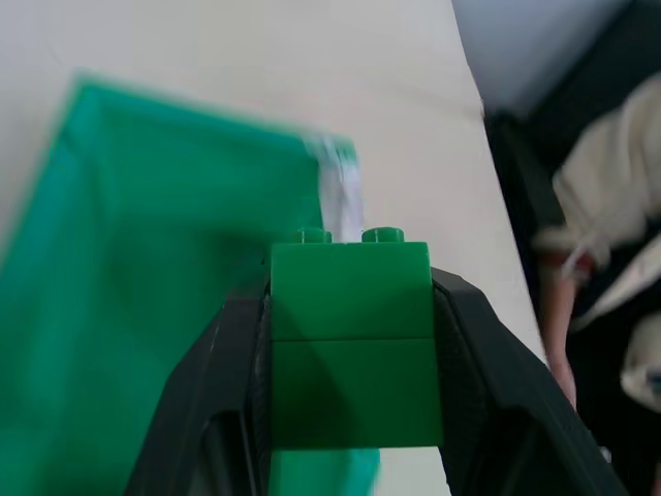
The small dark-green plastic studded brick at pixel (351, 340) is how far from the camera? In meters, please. The depth is 0.079m.
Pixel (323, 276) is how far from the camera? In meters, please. The depth is 0.082m.
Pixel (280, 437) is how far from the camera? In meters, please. The depth is 0.076m.
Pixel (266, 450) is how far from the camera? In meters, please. The depth is 0.071m.
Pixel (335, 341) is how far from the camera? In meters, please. The depth is 0.079m.
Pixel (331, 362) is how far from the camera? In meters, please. The depth is 0.078m.
